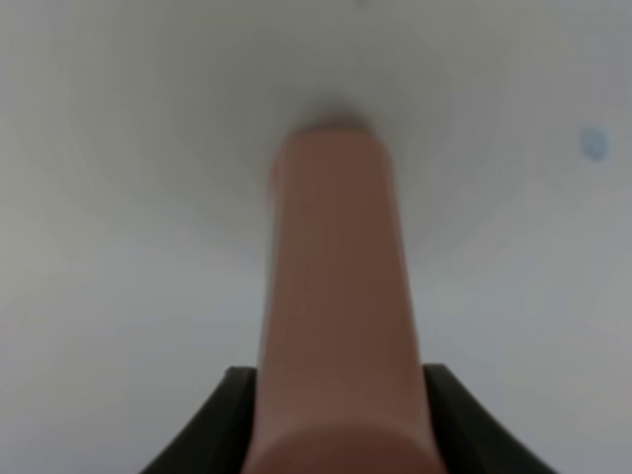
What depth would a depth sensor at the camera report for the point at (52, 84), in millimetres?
139
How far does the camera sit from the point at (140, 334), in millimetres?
186
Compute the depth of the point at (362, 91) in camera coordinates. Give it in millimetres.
146
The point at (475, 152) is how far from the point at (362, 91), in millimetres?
36
